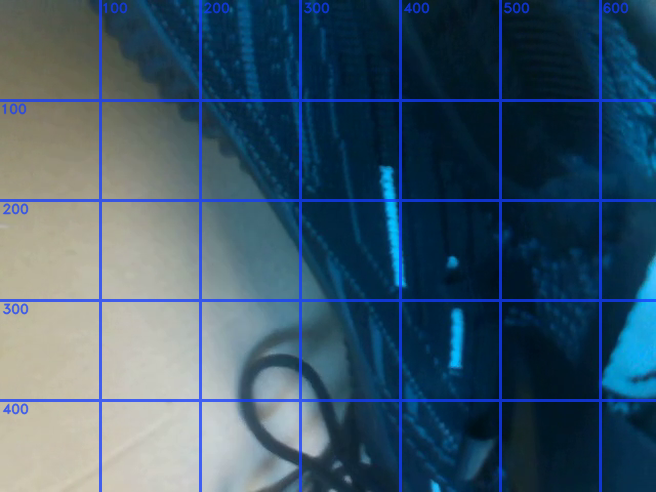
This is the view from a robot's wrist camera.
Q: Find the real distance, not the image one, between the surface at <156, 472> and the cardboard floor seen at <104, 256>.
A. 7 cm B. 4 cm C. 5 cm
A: A
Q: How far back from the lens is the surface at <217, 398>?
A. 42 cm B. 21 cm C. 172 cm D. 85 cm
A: B
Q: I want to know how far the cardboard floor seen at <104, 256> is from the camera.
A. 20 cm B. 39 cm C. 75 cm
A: A
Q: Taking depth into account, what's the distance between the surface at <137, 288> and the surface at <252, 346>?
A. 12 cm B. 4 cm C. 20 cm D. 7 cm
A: B
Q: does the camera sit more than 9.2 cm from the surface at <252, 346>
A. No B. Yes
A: B
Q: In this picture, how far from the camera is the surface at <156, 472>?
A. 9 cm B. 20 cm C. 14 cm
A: B
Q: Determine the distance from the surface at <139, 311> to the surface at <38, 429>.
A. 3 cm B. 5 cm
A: B
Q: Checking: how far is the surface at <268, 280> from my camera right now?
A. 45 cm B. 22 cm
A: B
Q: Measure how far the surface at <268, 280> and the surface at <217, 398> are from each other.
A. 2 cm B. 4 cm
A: B
